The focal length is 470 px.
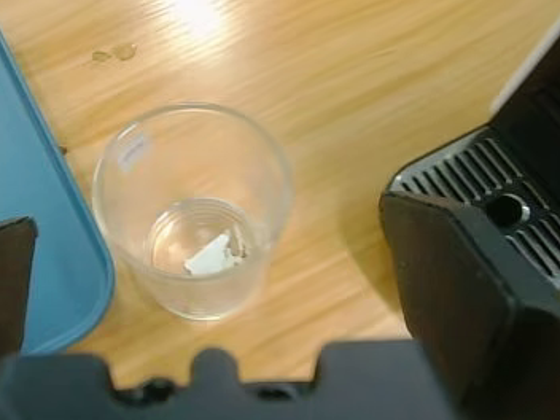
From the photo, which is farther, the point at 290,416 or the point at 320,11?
the point at 320,11

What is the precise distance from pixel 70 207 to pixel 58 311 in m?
0.057

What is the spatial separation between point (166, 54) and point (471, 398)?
0.872ft

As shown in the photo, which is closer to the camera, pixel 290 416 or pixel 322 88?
pixel 290 416

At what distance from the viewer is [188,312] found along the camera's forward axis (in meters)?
0.215

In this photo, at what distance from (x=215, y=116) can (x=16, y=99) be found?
161mm

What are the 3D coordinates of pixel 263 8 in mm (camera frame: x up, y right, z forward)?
(128, -12, 317)

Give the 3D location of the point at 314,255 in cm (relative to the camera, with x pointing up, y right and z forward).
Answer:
(-2.4, 1.7, 24.9)

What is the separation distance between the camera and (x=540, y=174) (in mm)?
243

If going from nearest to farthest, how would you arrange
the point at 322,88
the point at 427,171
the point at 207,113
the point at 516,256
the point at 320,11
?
the point at 516,256 → the point at 207,113 → the point at 427,171 → the point at 322,88 → the point at 320,11

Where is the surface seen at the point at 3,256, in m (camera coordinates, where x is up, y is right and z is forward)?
(-0.010, -0.059, 0.094)

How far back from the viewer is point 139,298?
22.9 cm

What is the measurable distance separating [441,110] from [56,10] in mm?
249

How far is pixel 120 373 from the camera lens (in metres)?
0.213

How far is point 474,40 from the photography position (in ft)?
1.042

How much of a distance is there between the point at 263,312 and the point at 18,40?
0.233m

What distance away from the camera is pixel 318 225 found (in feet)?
0.840

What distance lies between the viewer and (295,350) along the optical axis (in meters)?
0.227

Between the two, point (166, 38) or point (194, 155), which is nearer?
point (194, 155)

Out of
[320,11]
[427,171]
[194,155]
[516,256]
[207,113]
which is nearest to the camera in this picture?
[516,256]

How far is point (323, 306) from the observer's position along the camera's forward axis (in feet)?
0.780

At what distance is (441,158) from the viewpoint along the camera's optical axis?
0.250 meters
